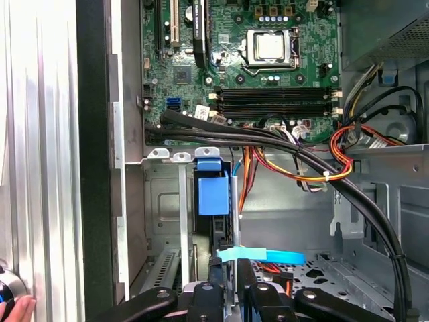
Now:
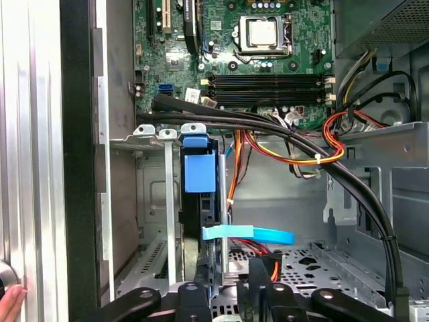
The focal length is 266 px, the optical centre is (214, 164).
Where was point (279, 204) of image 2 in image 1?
[285, 215]
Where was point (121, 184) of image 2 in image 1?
[131, 199]
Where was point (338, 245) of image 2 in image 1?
[344, 257]
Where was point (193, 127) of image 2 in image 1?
[207, 151]
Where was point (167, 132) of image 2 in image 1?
[182, 156]
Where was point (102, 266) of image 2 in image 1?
[119, 287]
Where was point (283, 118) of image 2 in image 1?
[290, 132]
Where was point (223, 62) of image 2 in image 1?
[231, 75]
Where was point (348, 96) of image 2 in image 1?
[355, 110]
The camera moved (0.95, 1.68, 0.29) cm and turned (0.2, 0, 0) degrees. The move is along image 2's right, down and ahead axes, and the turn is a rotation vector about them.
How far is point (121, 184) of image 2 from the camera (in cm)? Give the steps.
Match in image 1: (131, 199)
Lens distortion: small
Without the rotation = (131, 199) rotated by (-0.2, 0, 0) degrees = (131, 200)
Parallax in y = 200 - 184 = 16 px
Pixels from centre = 200 - 164 = 36 px
Depth = (focal length × move down - pixels from centre × move ahead) / parallax = (266 × 1.68 - 36 × 0.29) / 16 = (446.88 - 10.44) / 16 = 436.44 / 16 = 27.3 cm
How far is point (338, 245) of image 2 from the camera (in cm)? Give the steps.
Match in image 1: (344, 257)
Lens distortion: small
Without the rotation = (344, 257) rotated by (-0.2, 0, 0) degrees = (344, 258)
Parallax in y = 258 - 245 = 13 px
Pixels from centre = 258 - 164 = 94 px
Depth = (focal length × move down - pixels from centre × move ahead) / parallax = (266 × 1.68 - 94 × 0.29) / 13 = (446.88 - 27.26) / 13 = 419.62 / 13 = 32.3 cm
